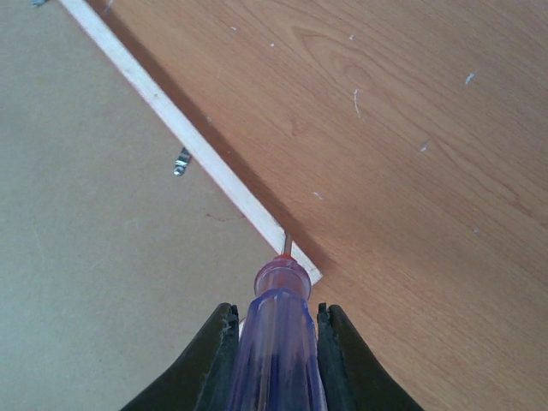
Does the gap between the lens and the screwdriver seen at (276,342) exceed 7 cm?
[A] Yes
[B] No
[A] Yes
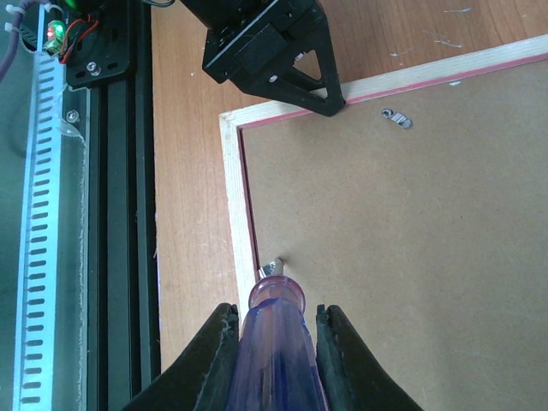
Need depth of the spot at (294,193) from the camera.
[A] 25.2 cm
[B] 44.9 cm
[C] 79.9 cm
[A] 25.2 cm
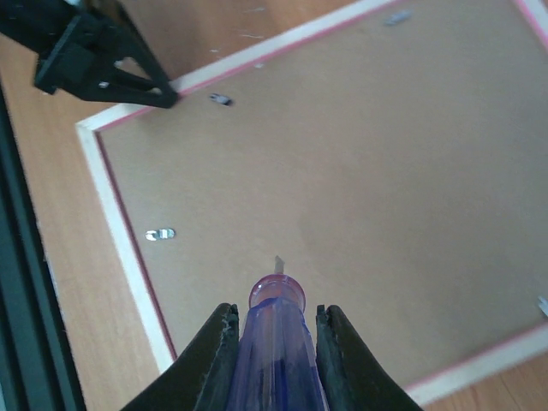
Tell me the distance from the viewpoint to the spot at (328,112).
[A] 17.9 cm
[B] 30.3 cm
[B] 30.3 cm
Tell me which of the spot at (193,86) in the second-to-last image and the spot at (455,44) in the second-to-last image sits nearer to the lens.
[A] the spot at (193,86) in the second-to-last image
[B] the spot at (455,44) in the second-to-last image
[B] the spot at (455,44) in the second-to-last image
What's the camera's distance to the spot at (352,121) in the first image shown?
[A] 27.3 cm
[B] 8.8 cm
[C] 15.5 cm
[A] 27.3 cm
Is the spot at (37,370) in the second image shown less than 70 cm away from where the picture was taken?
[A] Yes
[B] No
[A] Yes
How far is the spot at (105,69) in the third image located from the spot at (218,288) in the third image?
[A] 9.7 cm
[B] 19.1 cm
[B] 19.1 cm
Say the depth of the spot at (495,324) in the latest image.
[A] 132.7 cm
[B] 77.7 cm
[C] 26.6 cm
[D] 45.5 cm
[C] 26.6 cm
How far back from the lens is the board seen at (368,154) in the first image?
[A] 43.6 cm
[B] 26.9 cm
[B] 26.9 cm
